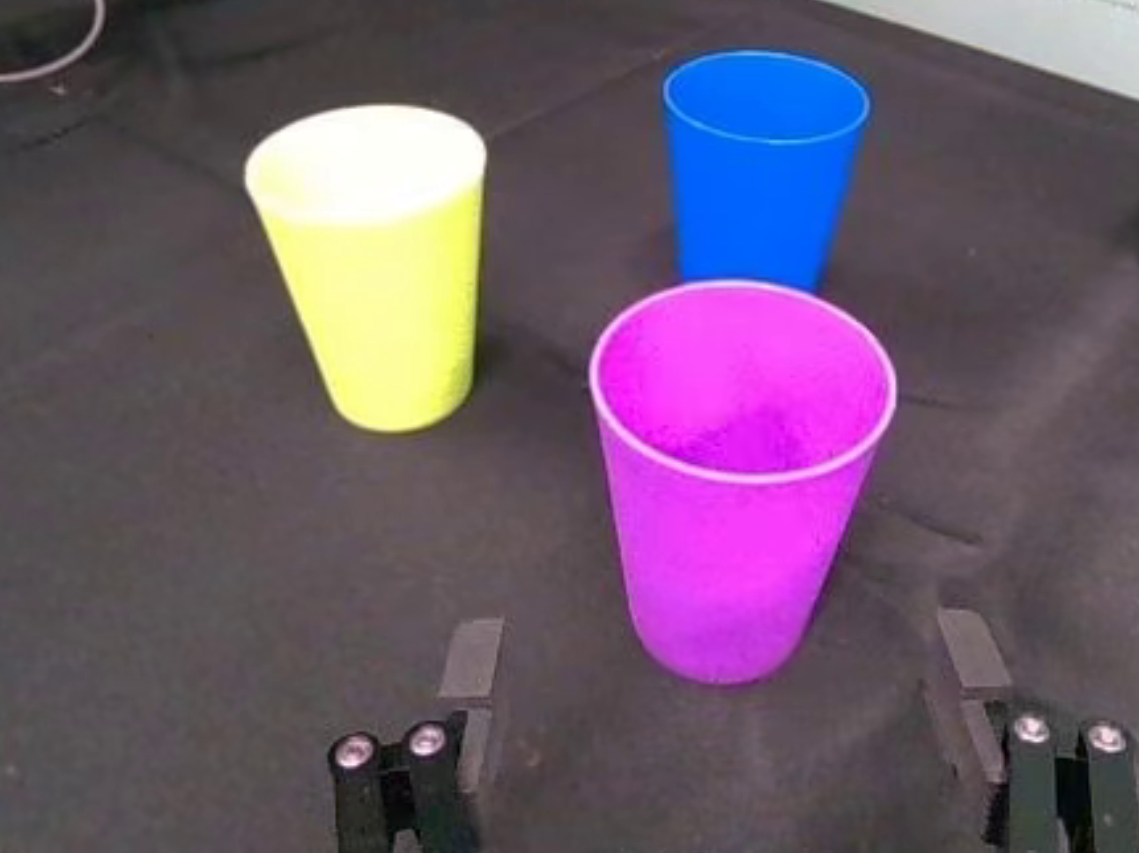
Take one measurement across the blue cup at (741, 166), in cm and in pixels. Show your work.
Actual span ≈ 5.4 cm
Edge pixels: (672, 162), (849, 174)
Span in pixels = √((849 - 672)² + (174 - 162)²) = 177 px
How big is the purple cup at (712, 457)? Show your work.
Actual span ≈ 9.0 cm
Edge pixels: (640, 635), (782, 288)
Span in pixels = √((782 - 640)² + (635 - 288)²) = 375 px
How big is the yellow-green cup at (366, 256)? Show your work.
Actual span ≈ 9.5 cm
Edge pixels: (366, 106), (366, 426)
Span in pixels = 426 - 106 = 320 px
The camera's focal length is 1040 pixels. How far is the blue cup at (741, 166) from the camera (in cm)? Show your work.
Distance from the camera = focal length · actual span / span in pixels = 1040 · 5.4 / 177 = 31.7 cm
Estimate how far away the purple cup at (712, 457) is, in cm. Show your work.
Distance from the camera = focal length · actual span / span in pixels = 1040 · 9.0 / 375 = 25.0 cm
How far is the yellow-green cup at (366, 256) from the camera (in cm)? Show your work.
Distance from the camera = focal length · actual span / span in pixels = 1040 · 9.5 / 320 = 30.9 cm
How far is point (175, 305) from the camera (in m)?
0.36
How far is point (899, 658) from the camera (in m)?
0.26
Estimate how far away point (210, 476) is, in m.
0.30
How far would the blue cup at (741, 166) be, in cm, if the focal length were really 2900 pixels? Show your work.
Distance from the camera = focal length · actual span / span in pixels = 2900 · 5.4 / 177 = 88.5 cm
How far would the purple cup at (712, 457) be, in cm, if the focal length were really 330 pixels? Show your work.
Distance from the camera = focal length · actual span / span in pixels = 330 · 9.0 / 375 = 7.9 cm
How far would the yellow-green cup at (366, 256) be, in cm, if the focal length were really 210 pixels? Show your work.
Distance from the camera = focal length · actual span / span in pixels = 210 · 9.5 / 320 = 6.2 cm
